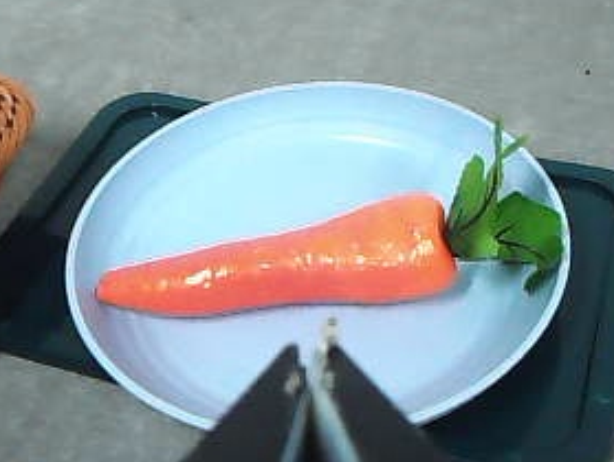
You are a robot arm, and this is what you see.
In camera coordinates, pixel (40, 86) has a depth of 52.9 centimetres.
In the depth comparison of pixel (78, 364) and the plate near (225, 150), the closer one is pixel (78, 364).
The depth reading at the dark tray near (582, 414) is 35.6 centimetres.
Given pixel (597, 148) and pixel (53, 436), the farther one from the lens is pixel (597, 148).
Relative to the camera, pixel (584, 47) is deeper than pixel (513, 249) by 14.0 centimetres.
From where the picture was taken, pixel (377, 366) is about 37.7 centimetres away.
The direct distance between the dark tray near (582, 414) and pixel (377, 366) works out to 7.5 centimetres.
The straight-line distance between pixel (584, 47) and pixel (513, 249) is 18.7 centimetres.
